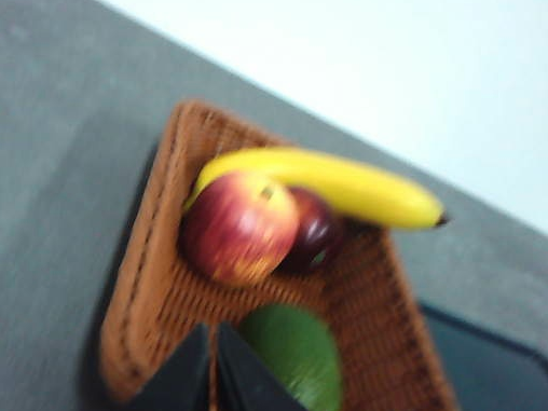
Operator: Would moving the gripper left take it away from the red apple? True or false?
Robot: True.
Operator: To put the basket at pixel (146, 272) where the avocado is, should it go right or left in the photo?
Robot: right
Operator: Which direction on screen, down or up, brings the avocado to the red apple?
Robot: up
